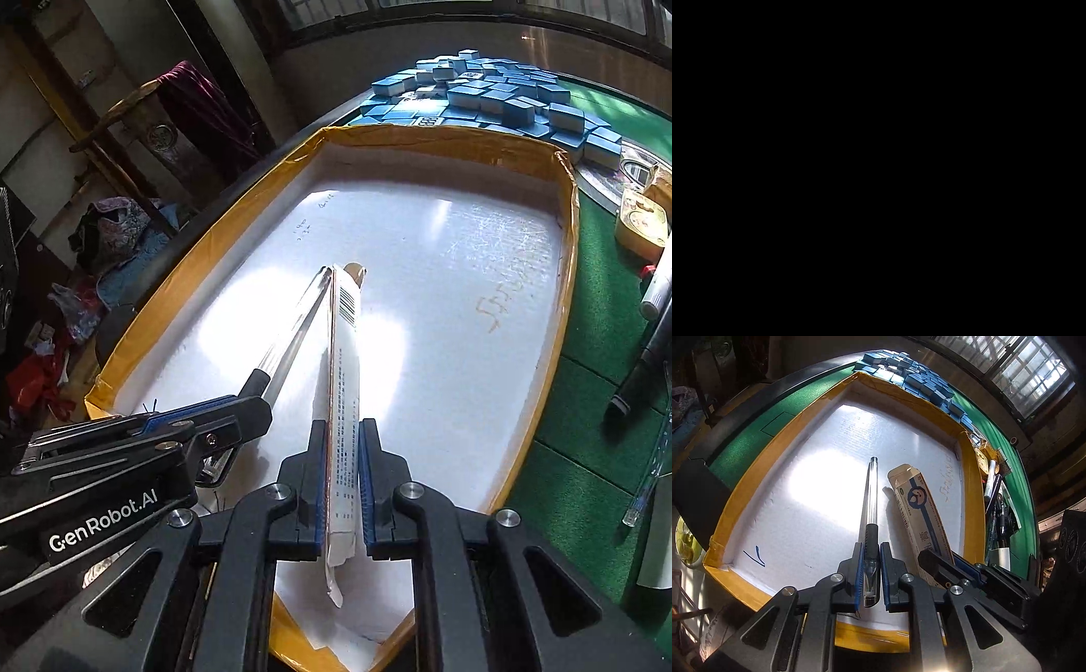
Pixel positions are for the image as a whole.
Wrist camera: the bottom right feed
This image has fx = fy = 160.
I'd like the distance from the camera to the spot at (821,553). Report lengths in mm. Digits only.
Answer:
124
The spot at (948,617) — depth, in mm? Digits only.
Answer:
56
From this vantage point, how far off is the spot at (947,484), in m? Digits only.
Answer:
0.206
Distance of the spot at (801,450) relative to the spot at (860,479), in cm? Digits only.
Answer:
7.2
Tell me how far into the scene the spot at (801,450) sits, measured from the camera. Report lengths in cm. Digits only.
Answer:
15.2
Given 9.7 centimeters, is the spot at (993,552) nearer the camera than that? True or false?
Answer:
False
